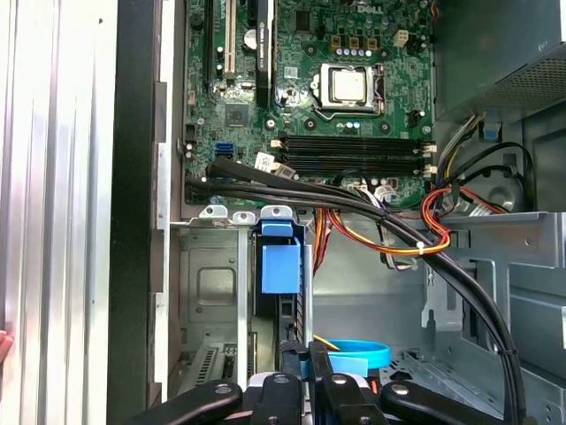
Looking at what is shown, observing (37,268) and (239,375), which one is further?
(37,268)

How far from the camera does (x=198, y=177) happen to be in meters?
0.317

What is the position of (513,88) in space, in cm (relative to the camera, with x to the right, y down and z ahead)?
(18.6, -10.4, 28.0)

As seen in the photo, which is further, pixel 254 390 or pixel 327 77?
pixel 327 77

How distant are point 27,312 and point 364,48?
0.412 meters

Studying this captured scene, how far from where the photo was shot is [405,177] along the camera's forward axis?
347 millimetres

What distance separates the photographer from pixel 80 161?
13.20 inches

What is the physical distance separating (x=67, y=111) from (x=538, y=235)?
406 millimetres

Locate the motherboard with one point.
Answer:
(309, 88)

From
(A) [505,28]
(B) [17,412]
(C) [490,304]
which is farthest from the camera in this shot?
(B) [17,412]

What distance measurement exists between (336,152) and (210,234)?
0.472 feet

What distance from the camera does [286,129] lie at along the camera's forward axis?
0.336 metres

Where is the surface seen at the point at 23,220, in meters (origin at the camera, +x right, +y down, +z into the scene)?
(-0.247, 0.004, 0.328)

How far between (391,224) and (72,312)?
0.992 feet

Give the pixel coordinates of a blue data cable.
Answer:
(358, 353)

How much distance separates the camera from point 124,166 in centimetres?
16.9

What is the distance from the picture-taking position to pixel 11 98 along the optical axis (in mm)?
332

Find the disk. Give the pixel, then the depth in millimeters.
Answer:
(281,266), 190 millimeters

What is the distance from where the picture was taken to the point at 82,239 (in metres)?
0.332

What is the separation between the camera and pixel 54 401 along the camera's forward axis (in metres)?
0.324
